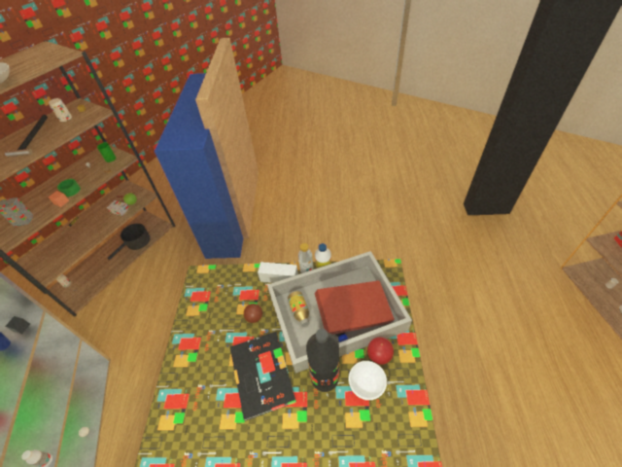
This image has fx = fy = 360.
further back: the block seen at x=276, y=271 or the book seen at x=261, y=376: The block
the bottle seen at x=323, y=256 depth value: 4.2 ft
the ball seen at x=253, y=313 depth estimate: 4.0 ft
camera-nearest of the point at x=261, y=441 and the point at x=182, y=132: The point at x=261, y=441
the point at x=425, y=346 distance from lens: 6.4 ft
the point at x=287, y=440 range from camera: 3.3 ft
the point at x=276, y=254 vs the point at x=285, y=377 farther: The point at x=276, y=254
